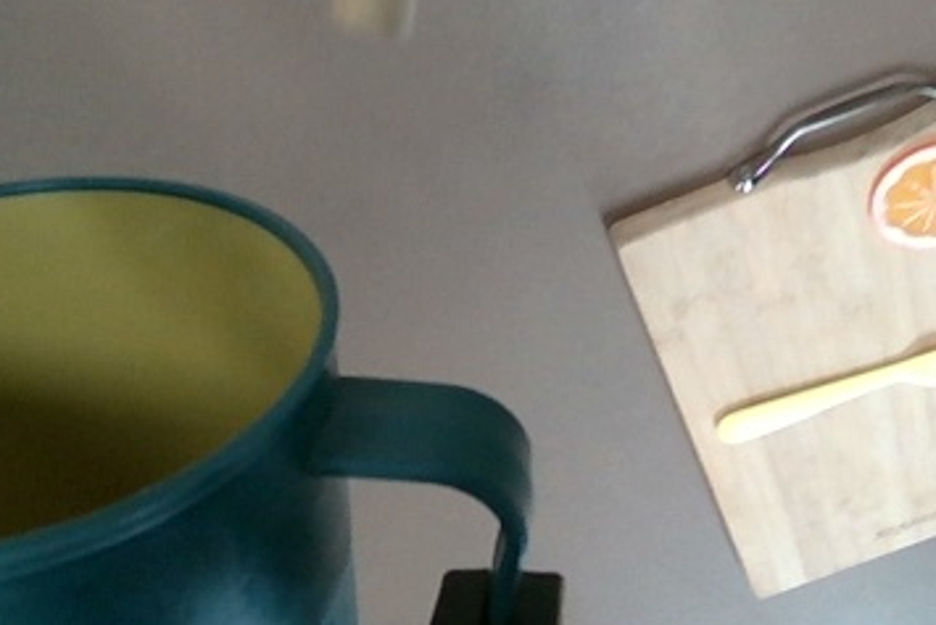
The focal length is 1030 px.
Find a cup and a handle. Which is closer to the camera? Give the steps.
Cup: pixel (38, 428), depth ≈ 18.4 cm
Handle: pixel (394, 431), depth ≈ 13.7 cm
Comparison: 13.7 < 18.4
Closer to the camera: handle
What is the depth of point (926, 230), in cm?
47.6
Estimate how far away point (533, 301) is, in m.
0.489
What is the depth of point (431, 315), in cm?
48.2
